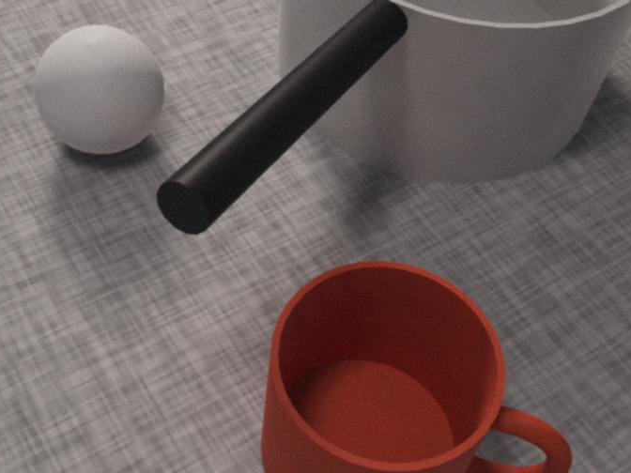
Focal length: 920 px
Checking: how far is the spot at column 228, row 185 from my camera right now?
The spot at column 228, row 185 has a depth from the camera of 321 millimetres.
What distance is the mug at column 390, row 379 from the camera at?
The depth of the mug at column 390, row 379 is 433 millimetres.
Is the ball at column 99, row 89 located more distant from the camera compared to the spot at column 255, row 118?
Yes.
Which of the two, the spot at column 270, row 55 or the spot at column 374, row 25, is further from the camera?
In this photo, of the spot at column 270, row 55 and the spot at column 374, row 25, the more distant one is the spot at column 270, row 55.
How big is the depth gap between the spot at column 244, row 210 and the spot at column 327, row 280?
From the viewpoint, the spot at column 244, row 210 is farther than the spot at column 327, row 280 by approximately 119 millimetres.
